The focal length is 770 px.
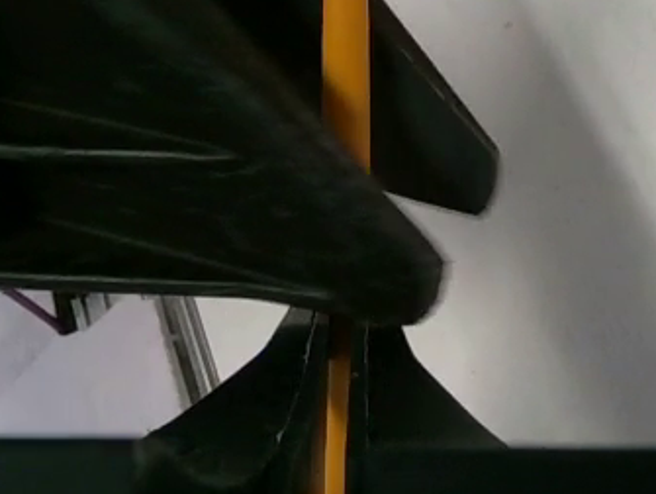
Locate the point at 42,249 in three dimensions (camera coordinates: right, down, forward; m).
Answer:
(-0.046, 0.000, 0.127)

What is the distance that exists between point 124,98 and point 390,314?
0.167ft

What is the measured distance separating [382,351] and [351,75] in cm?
4.4

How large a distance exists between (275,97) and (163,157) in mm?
21

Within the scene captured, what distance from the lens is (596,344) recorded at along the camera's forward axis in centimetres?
27.4

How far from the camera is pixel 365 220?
4.33 inches

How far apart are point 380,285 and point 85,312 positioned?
464 mm

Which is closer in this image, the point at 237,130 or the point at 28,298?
the point at 237,130

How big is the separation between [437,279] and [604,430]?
0.621 ft

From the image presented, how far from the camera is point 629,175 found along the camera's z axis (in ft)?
0.866

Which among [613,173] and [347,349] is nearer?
[347,349]

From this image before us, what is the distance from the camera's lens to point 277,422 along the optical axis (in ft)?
0.273

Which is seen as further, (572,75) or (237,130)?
(572,75)

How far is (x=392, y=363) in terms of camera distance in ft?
0.333

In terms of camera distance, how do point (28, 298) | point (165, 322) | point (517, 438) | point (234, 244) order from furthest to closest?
1. point (28, 298)
2. point (165, 322)
3. point (517, 438)
4. point (234, 244)

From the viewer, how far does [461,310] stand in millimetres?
318

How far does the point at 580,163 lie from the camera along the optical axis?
27.8 centimetres

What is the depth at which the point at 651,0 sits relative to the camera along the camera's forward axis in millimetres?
257

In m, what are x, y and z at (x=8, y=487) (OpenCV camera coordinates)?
(-0.013, 0.010, 0.034)

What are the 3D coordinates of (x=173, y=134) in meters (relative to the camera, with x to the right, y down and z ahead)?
(-0.023, -0.017, 0.115)

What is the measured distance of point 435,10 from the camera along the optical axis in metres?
0.325

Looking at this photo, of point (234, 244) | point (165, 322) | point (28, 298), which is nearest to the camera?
point (234, 244)

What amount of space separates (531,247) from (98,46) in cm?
21.6
